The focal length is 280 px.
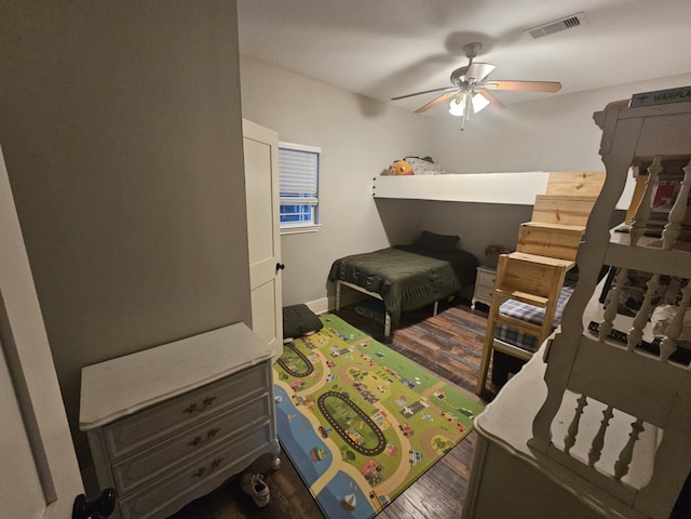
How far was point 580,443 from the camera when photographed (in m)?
0.86

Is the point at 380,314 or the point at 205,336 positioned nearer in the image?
the point at 205,336

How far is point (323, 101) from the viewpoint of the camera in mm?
3111

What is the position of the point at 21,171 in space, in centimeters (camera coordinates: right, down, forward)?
(-118, -32, 100)

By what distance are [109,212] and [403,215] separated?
3793 mm

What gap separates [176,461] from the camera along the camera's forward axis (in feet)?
3.91

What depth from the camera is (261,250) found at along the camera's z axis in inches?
85.6

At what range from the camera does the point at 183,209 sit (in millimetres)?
1364

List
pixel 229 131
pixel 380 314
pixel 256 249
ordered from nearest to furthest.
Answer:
pixel 229 131
pixel 256 249
pixel 380 314

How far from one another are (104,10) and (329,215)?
2.57 m

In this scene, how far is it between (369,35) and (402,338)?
273 centimetres

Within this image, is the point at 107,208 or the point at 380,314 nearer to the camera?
the point at 107,208

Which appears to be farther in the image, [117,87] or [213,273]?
[213,273]

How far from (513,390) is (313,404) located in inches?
55.5

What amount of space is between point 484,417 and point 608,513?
332 mm

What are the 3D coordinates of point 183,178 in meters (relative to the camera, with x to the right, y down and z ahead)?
(-0.79, -0.39, 1.34)

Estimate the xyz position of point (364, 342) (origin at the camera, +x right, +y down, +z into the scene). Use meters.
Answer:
(0.20, 0.87, 2.91)

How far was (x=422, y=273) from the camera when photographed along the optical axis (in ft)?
10.5

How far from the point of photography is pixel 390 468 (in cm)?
159

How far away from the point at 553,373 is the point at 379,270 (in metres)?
2.41

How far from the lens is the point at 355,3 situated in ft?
5.63

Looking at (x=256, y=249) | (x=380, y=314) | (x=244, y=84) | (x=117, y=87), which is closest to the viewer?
(x=117, y=87)

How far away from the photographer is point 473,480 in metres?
0.97
